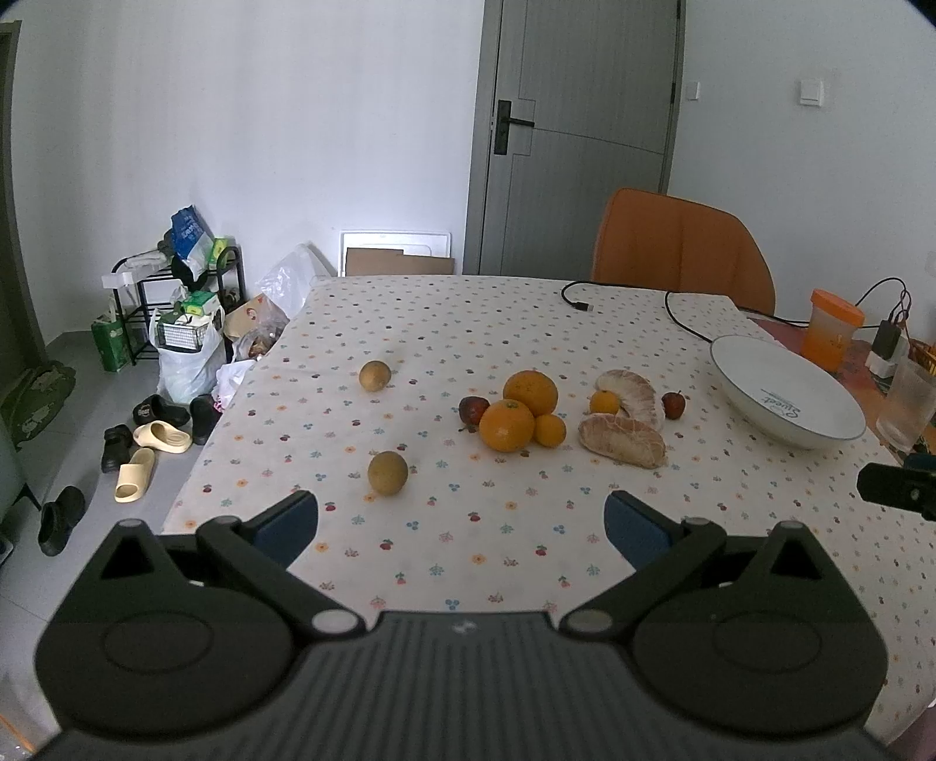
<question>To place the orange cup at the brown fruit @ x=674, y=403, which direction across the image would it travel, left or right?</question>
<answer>Left.</answer>
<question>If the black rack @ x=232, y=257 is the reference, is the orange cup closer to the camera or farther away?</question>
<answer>Closer.</answer>
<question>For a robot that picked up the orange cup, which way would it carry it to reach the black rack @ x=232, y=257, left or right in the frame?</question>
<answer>Left.</answer>
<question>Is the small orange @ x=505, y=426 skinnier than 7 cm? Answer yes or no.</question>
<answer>Yes.</answer>
